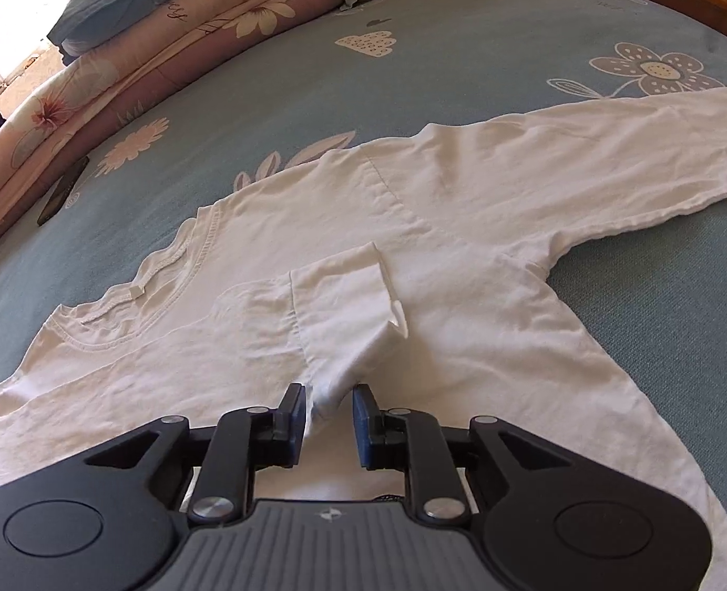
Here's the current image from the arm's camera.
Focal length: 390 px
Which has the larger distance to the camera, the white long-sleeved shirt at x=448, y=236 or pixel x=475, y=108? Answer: Pixel x=475, y=108.
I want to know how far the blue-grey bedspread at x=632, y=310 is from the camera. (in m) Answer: 0.158 m.
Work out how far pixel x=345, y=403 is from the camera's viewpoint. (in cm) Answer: 16.0 cm.
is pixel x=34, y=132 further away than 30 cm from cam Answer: Yes.
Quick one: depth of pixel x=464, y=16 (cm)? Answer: 43.9 cm.
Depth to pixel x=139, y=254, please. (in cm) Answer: 31.5 cm.
